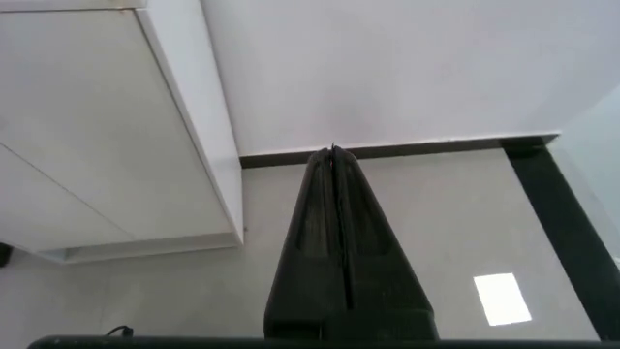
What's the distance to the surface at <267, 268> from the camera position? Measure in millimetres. 928 millimetres.
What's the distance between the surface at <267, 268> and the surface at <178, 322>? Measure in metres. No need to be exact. 0.28 metres.
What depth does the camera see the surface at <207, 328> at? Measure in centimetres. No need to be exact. 87 centimetres.
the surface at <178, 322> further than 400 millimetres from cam Yes.
